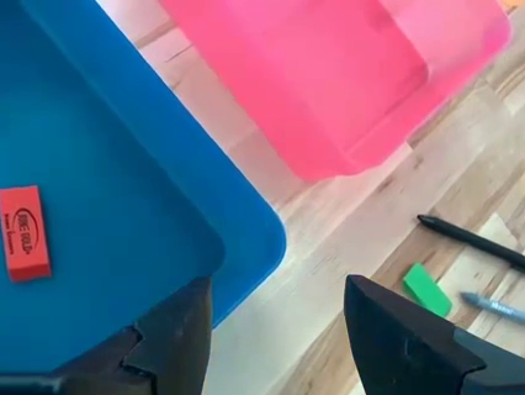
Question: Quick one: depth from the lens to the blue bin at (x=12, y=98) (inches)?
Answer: 9.1 in

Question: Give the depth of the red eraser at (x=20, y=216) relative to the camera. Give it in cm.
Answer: 21.6 cm

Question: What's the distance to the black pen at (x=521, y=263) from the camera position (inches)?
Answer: 13.1 in

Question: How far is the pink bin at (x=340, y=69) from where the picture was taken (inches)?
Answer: 12.3 in

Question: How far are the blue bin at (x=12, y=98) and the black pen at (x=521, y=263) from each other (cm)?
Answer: 39.7 cm

